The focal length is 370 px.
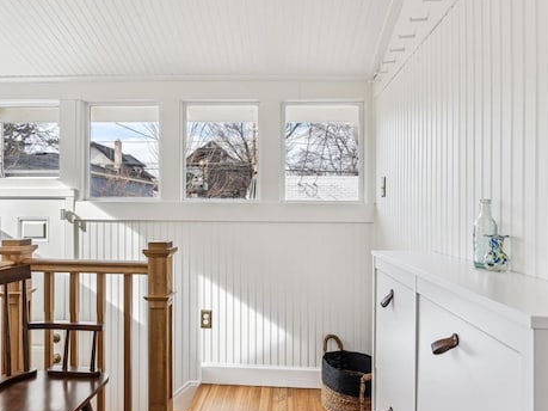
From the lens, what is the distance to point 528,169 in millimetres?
1039

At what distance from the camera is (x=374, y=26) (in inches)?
86.6

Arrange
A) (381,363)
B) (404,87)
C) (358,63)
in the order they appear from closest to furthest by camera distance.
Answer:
1. (381,363)
2. (404,87)
3. (358,63)

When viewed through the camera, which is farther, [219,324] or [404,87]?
[219,324]

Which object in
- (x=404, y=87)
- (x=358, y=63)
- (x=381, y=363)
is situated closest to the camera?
(x=381, y=363)

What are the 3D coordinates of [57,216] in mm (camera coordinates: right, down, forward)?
(-1617, 85, 2695)

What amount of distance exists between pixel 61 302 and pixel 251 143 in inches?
72.6

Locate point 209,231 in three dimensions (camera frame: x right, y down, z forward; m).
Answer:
(-0.48, 0.19, 2.69)

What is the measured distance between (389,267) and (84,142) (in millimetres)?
2452

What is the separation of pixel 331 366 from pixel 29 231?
7.77ft

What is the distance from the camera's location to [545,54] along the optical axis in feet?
3.20

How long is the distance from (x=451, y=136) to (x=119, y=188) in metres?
2.29

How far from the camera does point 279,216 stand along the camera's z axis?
2.68 meters

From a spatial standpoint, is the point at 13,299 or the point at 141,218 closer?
the point at 13,299

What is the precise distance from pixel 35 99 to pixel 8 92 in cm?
21

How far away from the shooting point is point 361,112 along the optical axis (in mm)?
2763

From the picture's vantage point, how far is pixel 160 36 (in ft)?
7.56

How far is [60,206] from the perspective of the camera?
270 cm

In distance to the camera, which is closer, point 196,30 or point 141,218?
point 196,30

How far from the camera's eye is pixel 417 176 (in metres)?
1.86

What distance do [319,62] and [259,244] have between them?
4.36 ft

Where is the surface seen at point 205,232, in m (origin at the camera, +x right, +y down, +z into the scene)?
(-0.50, 0.20, 2.69)

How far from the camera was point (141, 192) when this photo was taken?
278 centimetres
